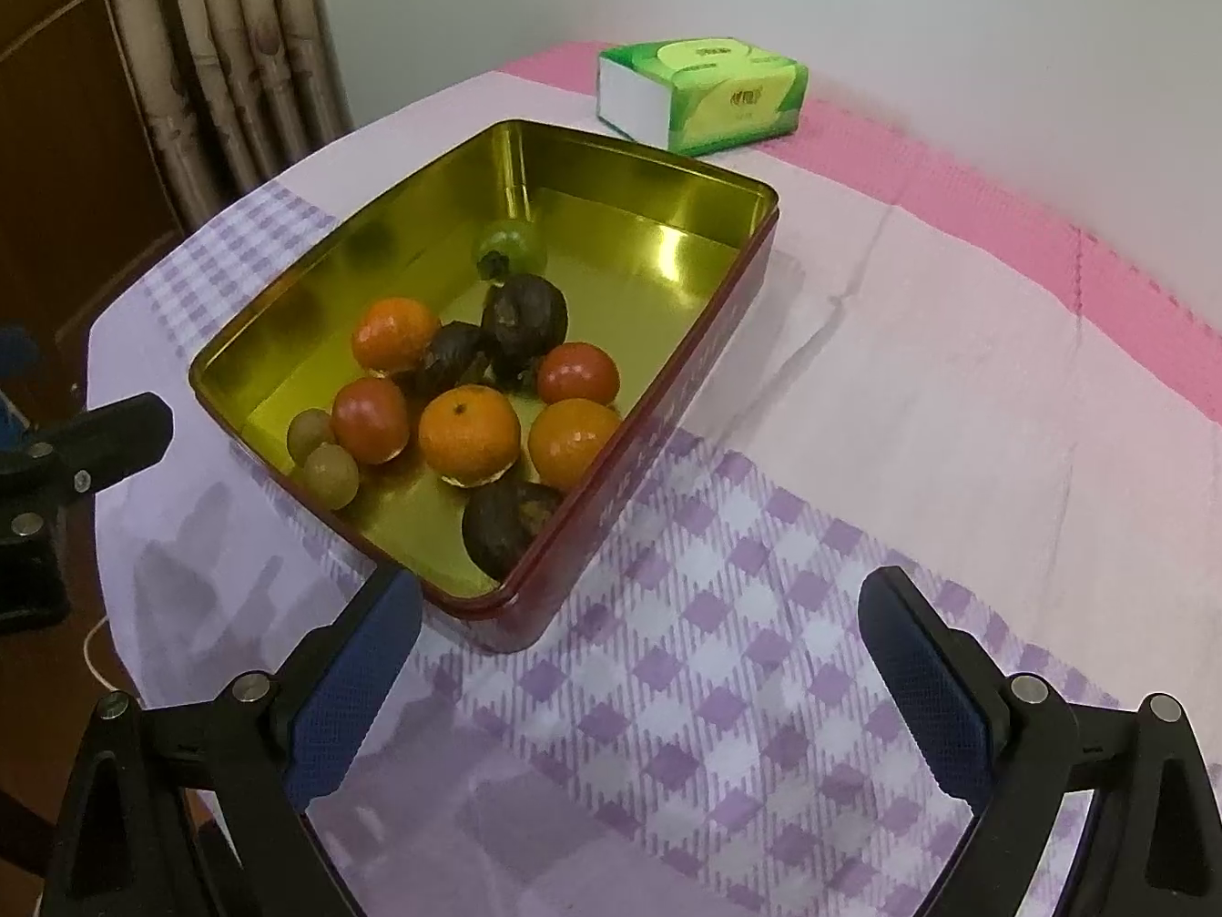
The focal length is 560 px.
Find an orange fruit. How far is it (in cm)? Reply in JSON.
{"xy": [471, 423], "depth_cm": 19.4}
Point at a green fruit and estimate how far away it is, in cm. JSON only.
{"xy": [329, 473], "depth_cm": 18.5}
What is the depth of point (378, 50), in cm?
77.6
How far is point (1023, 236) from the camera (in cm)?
34.5
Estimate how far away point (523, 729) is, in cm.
15.6
